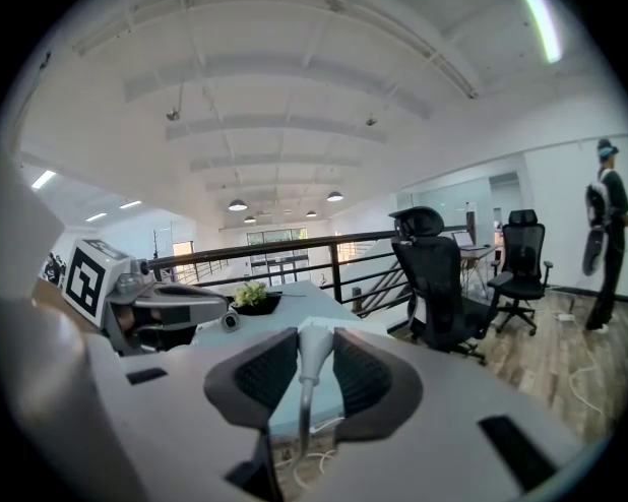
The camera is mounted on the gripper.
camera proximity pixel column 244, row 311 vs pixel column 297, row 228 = pixel column 244, row 311
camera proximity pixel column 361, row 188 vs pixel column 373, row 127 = pixel column 373, row 127
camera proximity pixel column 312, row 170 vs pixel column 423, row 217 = pixel column 423, row 217
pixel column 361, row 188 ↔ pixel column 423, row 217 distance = 5.07 m
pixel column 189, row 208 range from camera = 4.36 m
